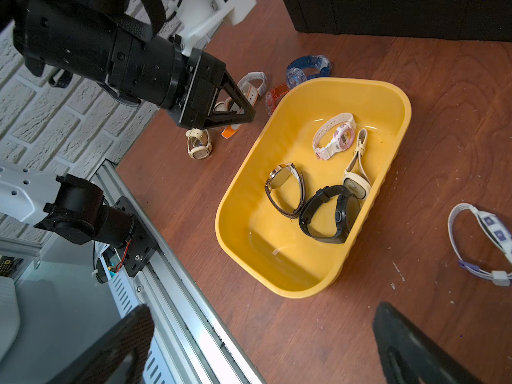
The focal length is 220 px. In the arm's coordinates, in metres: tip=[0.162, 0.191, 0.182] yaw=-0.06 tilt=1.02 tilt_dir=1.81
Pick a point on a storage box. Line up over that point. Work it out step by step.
Storage box: pixel (288, 270)
Spot straight below the gripper: (340, 320)
Offset right in the picture ≈ -0.055 m
Offset up in the picture ≈ 0.050 m
Picture right, in the arm's axes = (cos(yaw), sin(yaw)) = (cos(-0.06), sin(-0.06)) = (0.998, -0.060)
Picture up, in the arm's axes = (-sin(yaw), cos(yaw)) = (0.060, 0.998)
Move = offset right × picture right + offset up × picture up = -0.055 × (0.998, -0.060) + 0.050 × (0.060, 0.998) = (-0.052, 0.053) m
Goal = tip + move = (0.162, 0.191) + (-0.052, 0.053) = (0.110, 0.244) m
Distance to move = √((-0.052)² + 0.053²) = 0.074 m
Lined up already (within 0.02 m)? 0.074 ≥ 0.02, so no
